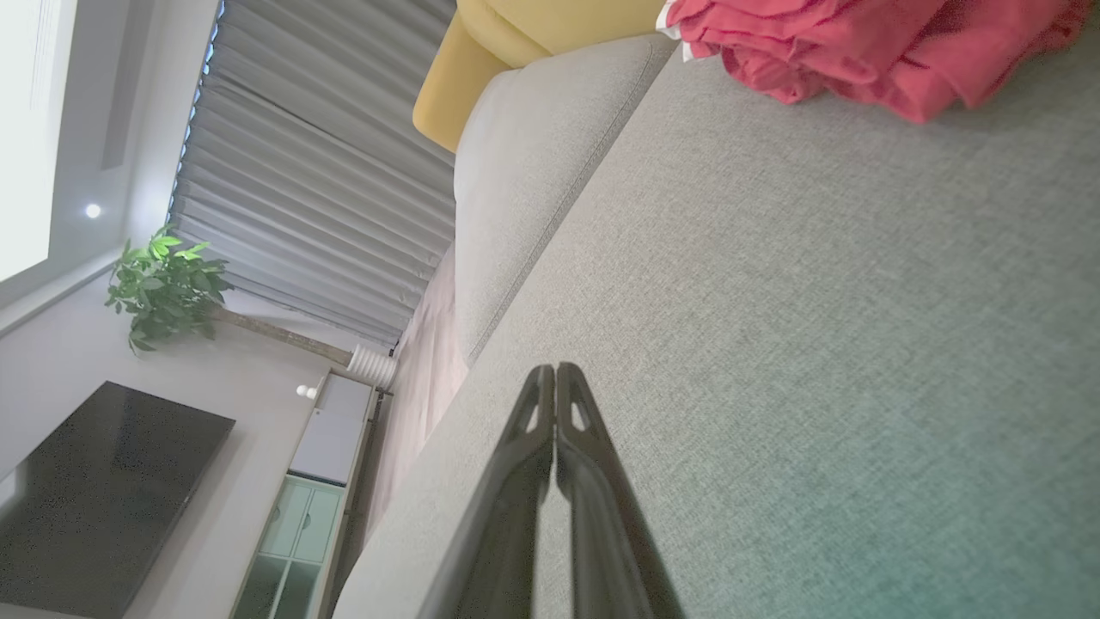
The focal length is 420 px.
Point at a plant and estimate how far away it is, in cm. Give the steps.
Position in the image: (164, 284)
Edge pixels: (154, 235), (176, 335)
Size in the image = √((176 - 154)² + (335 - 235)²) = 102 px
Physical size ≈ 72.7 cm
Distance from the camera = focal length × physical size / size in the image = 420 × 72.7 / 102 = 299.4 cm
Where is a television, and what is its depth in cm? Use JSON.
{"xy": [95, 490], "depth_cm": 192.6}
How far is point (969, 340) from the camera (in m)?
0.107
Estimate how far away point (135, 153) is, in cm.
287.2
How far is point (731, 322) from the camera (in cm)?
17.1
